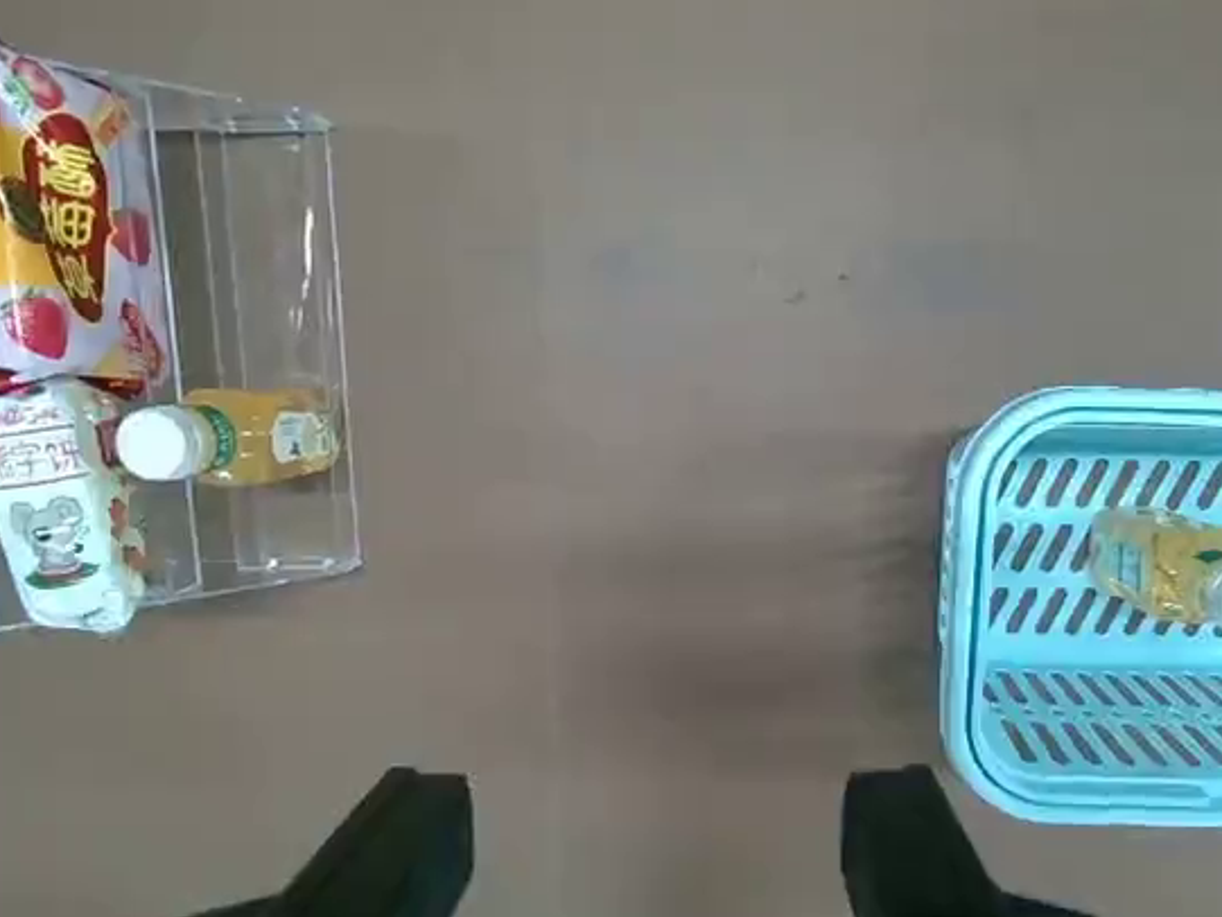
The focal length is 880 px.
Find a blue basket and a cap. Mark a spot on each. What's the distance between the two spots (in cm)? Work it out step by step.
Blue basket: pixel (1096, 714), depth ~ 55.7 cm
Cap: pixel (161, 443), depth ~ 46.4 cm
Gap across the image ~ 56.6 cm
Depth gap = 55.7 - 46.4 = 9.3 cm
Straight-line distance = sqrt(gap across the image**2 + depth gap**2) = sqrt(56.6**2 + 9.3**2) = 57.4 cm
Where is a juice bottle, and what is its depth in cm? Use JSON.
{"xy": [231, 434], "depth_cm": 50.7}
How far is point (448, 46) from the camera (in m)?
0.581
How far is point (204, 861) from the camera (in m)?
0.679
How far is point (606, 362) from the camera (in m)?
0.614
